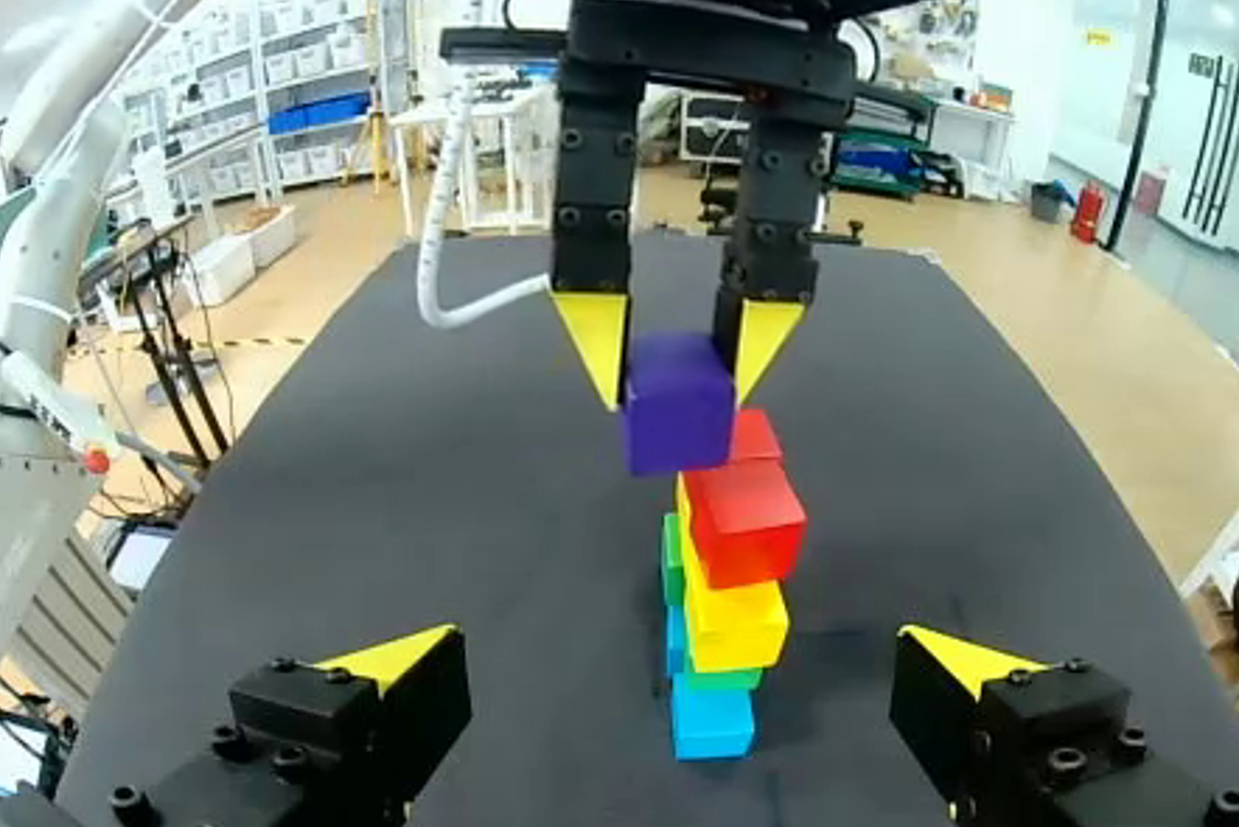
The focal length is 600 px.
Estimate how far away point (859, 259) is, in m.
0.675
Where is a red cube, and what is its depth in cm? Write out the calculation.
Pixel: (749, 520)
Opposite edges: (737, 464), (759, 582)
Apparent span = √((759 - 737)² + (582 - 464)²) = 120 px
Real span ≈ 4.1 cm
Distance = focal length · real span / apparent span = 600 · 4.1 / 120 = 20.5 cm
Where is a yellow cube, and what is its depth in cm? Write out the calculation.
Pixel: (735, 623)
Opposite edges: (687, 595), (779, 589)
Apparent span = √((779 - 687)² + (595 - 589)²) = 92 px
Real span ≈ 3.2 cm
Distance = focal length · real span / apparent span = 600 · 3.2 / 92 = 20.9 cm
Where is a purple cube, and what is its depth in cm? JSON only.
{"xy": [679, 385], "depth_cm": 16.9}
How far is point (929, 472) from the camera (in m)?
0.384
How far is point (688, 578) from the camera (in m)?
0.211
